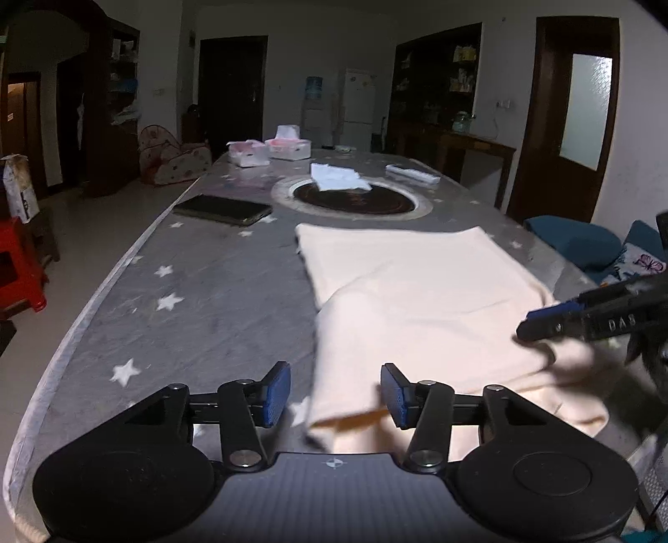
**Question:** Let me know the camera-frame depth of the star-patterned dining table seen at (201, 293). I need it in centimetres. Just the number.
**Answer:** 27.7

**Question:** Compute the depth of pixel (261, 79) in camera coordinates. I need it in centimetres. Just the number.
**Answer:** 381.4

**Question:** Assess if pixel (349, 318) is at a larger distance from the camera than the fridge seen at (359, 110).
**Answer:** Nope

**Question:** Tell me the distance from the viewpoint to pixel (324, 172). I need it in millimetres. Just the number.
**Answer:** 685

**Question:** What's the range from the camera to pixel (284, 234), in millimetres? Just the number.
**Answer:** 399

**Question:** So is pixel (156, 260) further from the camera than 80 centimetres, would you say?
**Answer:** Nope

